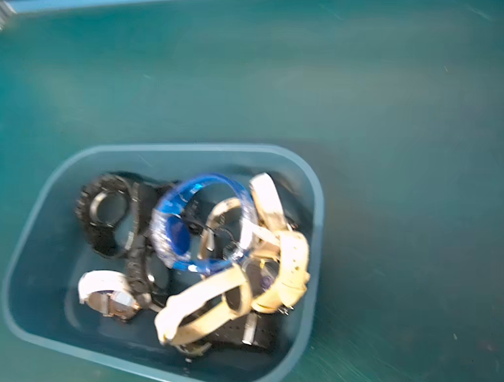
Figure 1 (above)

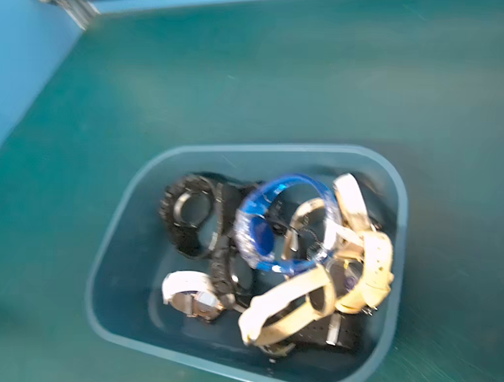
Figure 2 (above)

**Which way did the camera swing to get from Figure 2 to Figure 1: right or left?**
Right

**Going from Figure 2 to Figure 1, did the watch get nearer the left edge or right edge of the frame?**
Left edge

